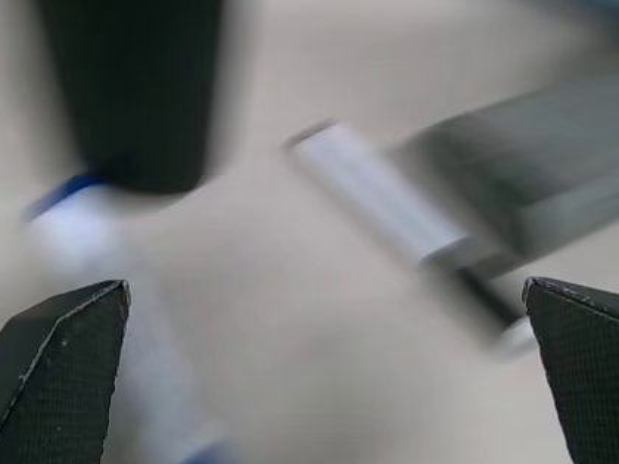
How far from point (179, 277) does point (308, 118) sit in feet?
0.309

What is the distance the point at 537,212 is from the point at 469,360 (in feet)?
0.201

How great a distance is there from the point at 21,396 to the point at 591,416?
0.249ft

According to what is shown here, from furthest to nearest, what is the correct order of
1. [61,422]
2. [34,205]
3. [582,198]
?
[582,198], [34,205], [61,422]

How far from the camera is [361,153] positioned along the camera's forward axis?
225 millimetres

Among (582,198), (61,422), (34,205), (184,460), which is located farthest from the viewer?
(582,198)

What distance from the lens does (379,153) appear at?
22.7 centimetres

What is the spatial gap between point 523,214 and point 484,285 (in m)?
0.027

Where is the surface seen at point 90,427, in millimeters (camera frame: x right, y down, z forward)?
(-31, 28, 81)

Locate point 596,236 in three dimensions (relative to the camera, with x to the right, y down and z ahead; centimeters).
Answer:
(10.4, 0.2, 21.6)

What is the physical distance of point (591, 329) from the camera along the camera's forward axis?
84 millimetres

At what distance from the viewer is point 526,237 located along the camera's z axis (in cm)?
20.0

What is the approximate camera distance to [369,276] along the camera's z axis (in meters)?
0.186

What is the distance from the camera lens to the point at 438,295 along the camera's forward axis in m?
0.184

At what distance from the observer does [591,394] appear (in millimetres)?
84

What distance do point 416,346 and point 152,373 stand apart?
7.4 cm

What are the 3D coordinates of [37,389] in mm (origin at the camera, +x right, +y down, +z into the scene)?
(-31, 18, 65)

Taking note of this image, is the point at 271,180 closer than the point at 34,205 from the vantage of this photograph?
No

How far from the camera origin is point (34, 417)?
0.063 metres

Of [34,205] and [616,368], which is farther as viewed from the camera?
[34,205]

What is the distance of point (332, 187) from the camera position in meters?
0.211

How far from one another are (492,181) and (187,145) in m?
0.102
